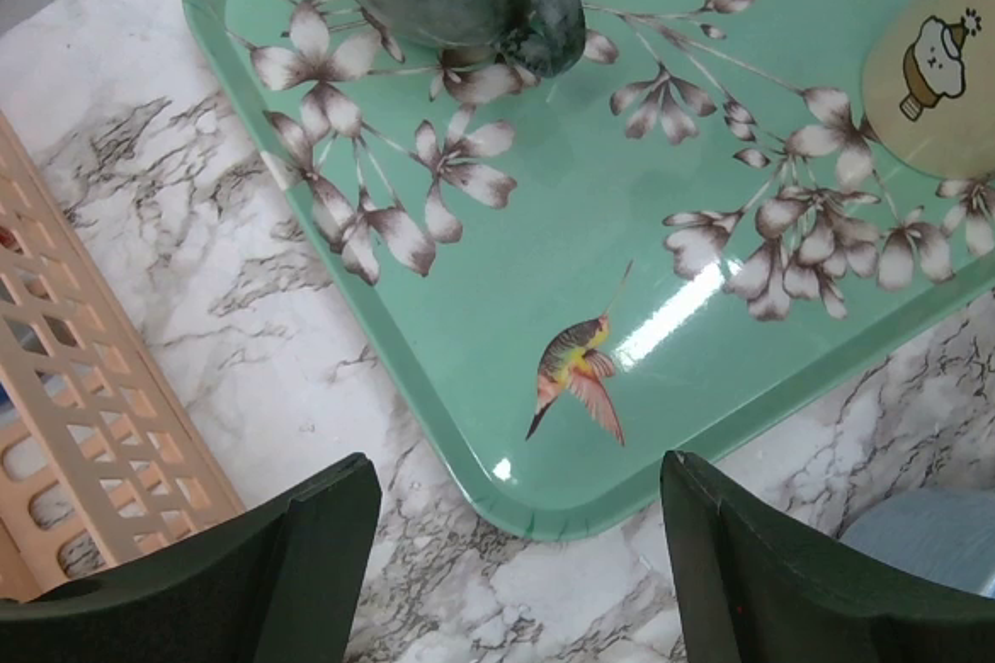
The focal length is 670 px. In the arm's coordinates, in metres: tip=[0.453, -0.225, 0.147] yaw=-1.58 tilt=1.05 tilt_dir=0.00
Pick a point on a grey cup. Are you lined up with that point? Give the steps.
Grey cup: at (541, 9)
Where the gripper would land if lowered vertically: (532, 483)
Error right in the image ≈ 0.005 m
Error up in the image ≈ 0.152 m
Image right, in the arm's axes = (cos(yaw), sin(yaw)) = (cos(-1.58), sin(-1.58)) = (-0.009, -1.000)
Image up, in the arm's axes = (-sin(yaw), cos(yaw)) = (1.000, -0.009)
Move = error right × image right + error up × image up = 0.005 × (-0.009, -1.000) + 0.152 × (1.000, -0.009) = (0.152, -0.006) m
Target = tip + move = (0.453, -0.225) + (0.152, -0.006) = (0.605, -0.231) m
Length of the move = √(0.152² + (-0.006)²) = 0.152 m
Lined up (within 0.02 m)? 0.152 ≥ 0.02, so no
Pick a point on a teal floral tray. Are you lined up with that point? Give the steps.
Teal floral tray: at (606, 266)
Where the gripper would land if lowered vertically: (532, 483)
Error right in the image ≈ 0.031 m
Error up in the image ≈ 0.090 m
Image right, in the arm's axes = (cos(yaw), sin(yaw)) = (cos(-1.58), sin(-1.58)) = (-0.009, -1.000)
Image up, in the arm's axes = (-sin(yaw), cos(yaw)) = (1.000, -0.009)
Move = error right × image right + error up × image up = 0.031 × (-0.009, -1.000) + 0.090 × (1.000, -0.009) = (0.090, -0.032) m
Target = tip + move = (0.453, -0.225) + (0.090, -0.032) = (0.543, -0.257) m
Length of the move = √(0.090² + (-0.032)²) = 0.096 m
Lined up (within 0.02 m)? 0.096 ≥ 0.02, so no
